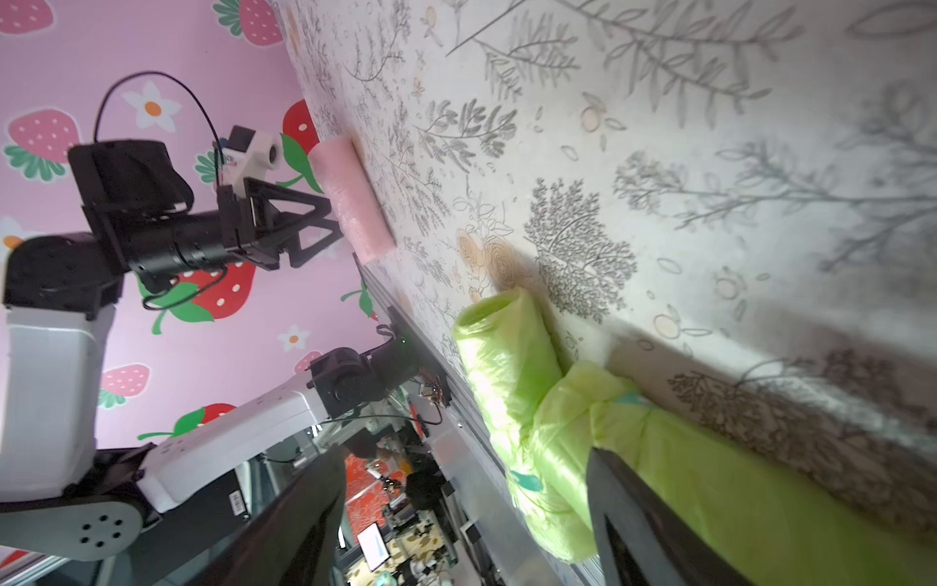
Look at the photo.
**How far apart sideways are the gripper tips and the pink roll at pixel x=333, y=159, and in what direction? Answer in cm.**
Something like 14.5 cm left.

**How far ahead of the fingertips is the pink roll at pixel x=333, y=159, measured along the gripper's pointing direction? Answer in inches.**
Looks like 12.5 in.

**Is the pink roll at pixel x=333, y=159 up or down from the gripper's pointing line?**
Go up.

